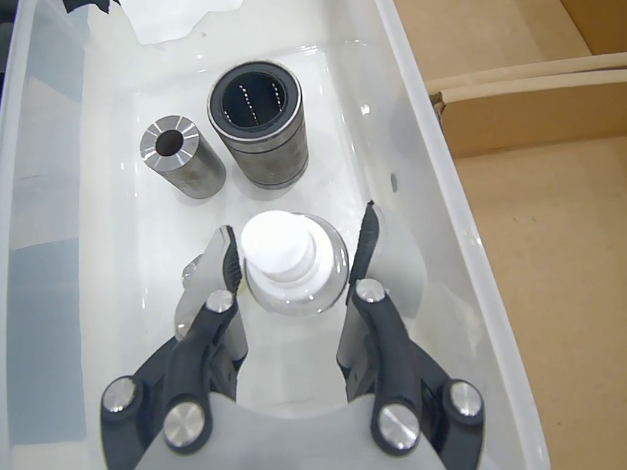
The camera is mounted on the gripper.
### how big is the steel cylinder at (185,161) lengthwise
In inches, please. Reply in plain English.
The true length of the steel cylinder at (185,161), not its pixel size, is 2.3 in.

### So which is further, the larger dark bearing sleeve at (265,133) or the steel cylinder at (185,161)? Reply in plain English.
Of the larger dark bearing sleeve at (265,133) and the steel cylinder at (185,161), the one sitting further away is the steel cylinder.

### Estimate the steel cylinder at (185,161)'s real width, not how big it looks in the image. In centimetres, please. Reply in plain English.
The steel cylinder at (185,161) is approximately 3.5 cm in width.

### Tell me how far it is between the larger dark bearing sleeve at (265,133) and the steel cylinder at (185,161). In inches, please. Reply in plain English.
Between the larger dark bearing sleeve at (265,133) and the steel cylinder at (185,161), the distance is 2.2 in.

